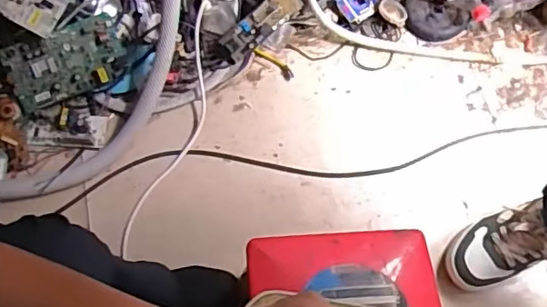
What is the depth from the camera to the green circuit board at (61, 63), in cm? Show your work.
Opposite edges: (9, 83), (121, 41)
Physical span across the view: about 22.1 cm
Span in the image = sqrt((121 - 9)^2 + (83 - 41)^2) = 120 px
Focal length: about 550 px
Depth = focal length * physical span / span in the image = 550 * 22.1 / 120 = 101.3 cm
